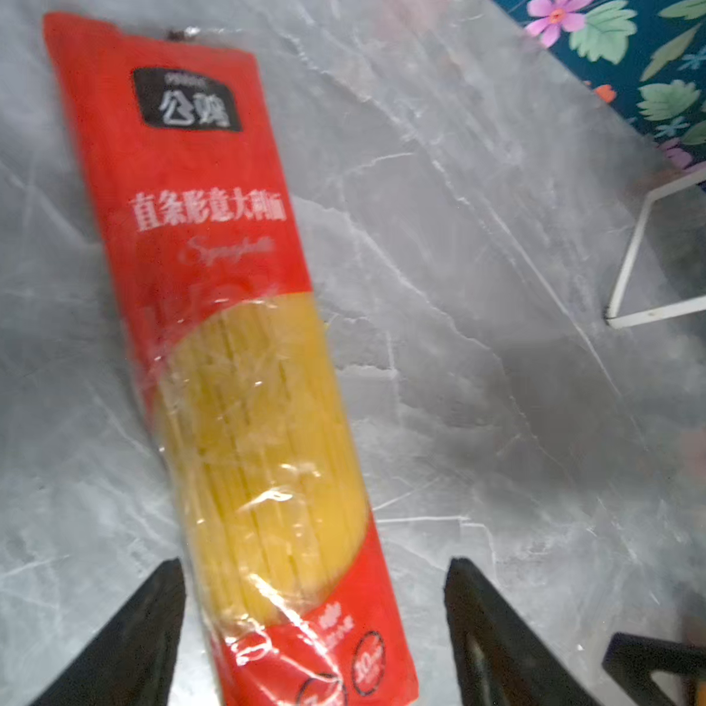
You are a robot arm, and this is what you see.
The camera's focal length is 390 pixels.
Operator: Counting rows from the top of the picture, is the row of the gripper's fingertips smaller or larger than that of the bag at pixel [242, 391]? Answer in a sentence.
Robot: The row number is larger for the gripper's fingertips.
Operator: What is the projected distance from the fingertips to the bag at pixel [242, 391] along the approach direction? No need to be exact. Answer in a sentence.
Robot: Only counting the approach direction, the bag at pixel [242, 391] is forward of the fingertip plane by 0.07 m.
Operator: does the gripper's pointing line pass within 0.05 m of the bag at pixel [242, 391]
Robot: Yes.
